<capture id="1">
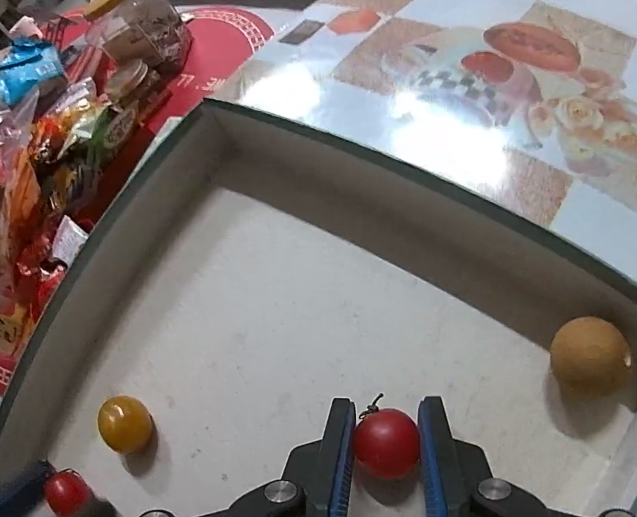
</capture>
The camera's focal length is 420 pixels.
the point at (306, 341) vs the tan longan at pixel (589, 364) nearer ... The tan longan at pixel (589, 364)
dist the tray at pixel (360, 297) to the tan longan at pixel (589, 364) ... 8.0 cm
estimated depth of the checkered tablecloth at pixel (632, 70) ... 15.7 cm
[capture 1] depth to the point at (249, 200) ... 18.2 cm
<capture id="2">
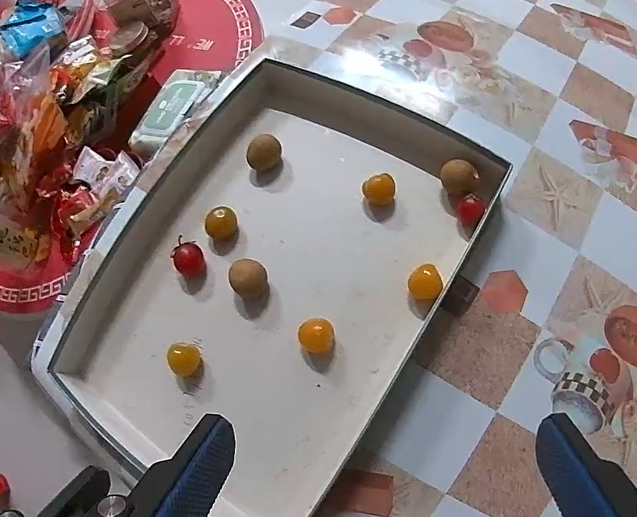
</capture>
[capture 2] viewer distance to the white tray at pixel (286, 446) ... 24.3 cm
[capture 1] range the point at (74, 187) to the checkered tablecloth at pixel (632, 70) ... 56.1 cm
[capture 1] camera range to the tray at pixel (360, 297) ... 14.7 cm
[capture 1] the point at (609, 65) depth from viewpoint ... 16.2 cm
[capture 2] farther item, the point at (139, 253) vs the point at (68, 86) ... The point at (68, 86)
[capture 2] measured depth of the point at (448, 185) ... 27.1 cm
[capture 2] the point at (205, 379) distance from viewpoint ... 26.4 cm
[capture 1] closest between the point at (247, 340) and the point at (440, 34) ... The point at (247, 340)
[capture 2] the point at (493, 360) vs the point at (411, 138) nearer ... The point at (493, 360)
